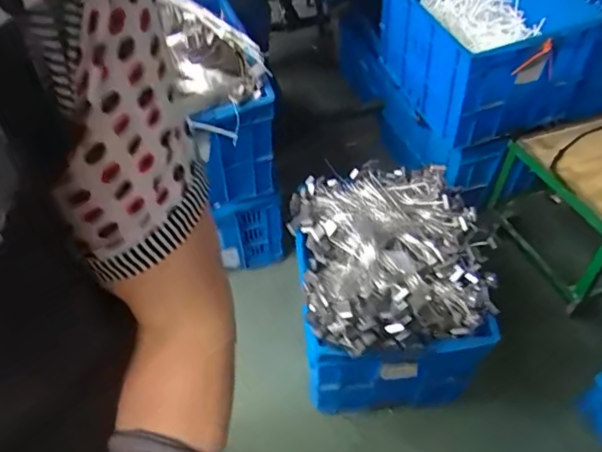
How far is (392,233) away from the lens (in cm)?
126.2

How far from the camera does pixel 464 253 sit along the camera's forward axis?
3.930 ft

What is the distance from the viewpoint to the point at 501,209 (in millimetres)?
1623

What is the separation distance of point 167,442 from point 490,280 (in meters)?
0.98

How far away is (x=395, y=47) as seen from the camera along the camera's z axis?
167.7 centimetres

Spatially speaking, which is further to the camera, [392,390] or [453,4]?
[453,4]

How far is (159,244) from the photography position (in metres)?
0.28

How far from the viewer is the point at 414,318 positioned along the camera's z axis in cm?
103.9

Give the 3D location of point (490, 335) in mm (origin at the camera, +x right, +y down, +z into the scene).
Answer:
(410, 237, 1080)

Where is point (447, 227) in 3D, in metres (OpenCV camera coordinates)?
(0.361, 0.004, 1.227)

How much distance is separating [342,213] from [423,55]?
0.61 m

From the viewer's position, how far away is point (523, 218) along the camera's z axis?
153.9cm

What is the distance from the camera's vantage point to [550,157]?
56.13 inches

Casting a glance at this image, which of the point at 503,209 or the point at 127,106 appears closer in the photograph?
the point at 127,106

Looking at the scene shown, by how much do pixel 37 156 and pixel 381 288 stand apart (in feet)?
3.10

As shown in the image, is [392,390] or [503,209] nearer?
[392,390]

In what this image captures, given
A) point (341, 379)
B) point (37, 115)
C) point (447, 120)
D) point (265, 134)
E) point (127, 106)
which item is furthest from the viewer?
point (447, 120)

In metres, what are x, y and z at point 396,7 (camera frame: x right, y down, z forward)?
(0.309, -0.709, 1.613)

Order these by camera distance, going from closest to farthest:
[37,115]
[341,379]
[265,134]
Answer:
[37,115], [341,379], [265,134]

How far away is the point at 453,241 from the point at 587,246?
0.37 metres

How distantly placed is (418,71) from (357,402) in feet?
3.37

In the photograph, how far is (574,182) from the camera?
139.4cm

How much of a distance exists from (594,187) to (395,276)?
25.09 inches
